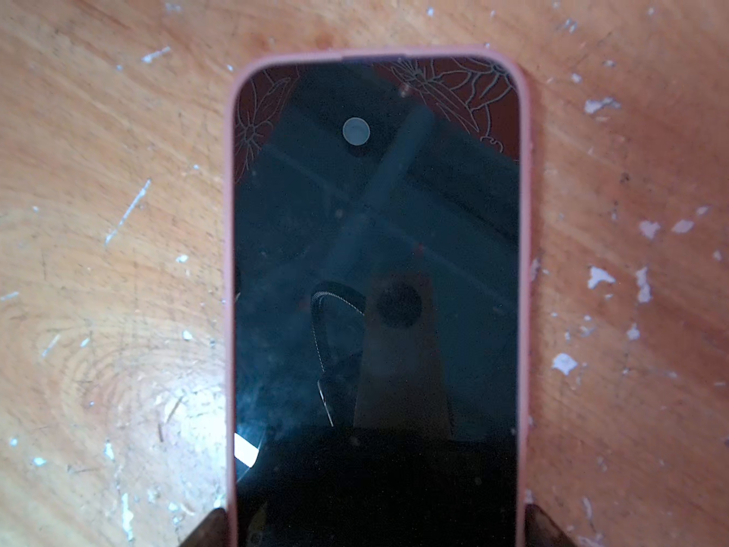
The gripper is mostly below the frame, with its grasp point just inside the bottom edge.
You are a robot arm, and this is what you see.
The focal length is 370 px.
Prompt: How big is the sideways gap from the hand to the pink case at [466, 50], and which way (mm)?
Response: 23 mm right

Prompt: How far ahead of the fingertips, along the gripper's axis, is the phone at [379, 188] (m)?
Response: 0.037 m

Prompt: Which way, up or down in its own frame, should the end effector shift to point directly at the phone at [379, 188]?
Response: up

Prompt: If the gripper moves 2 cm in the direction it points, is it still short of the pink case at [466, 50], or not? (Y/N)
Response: Y

